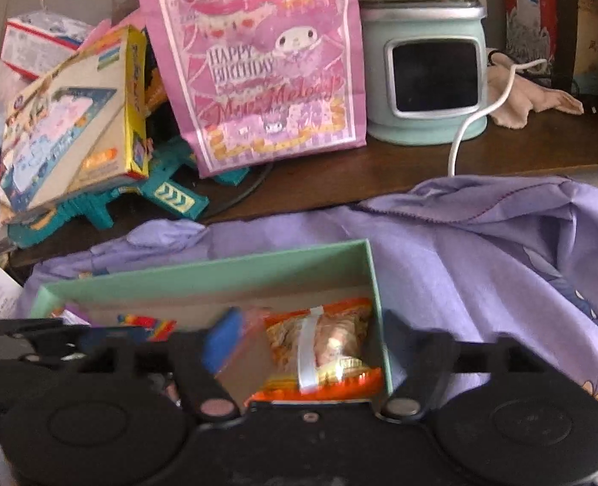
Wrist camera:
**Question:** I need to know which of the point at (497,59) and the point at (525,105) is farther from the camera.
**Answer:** point at (497,59)

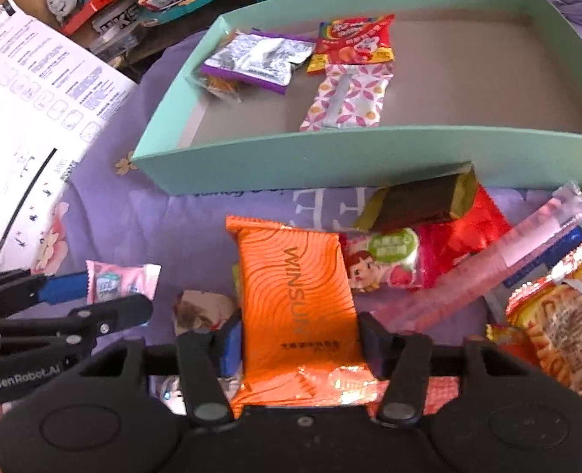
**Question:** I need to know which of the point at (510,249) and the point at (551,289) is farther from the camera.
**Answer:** point at (510,249)

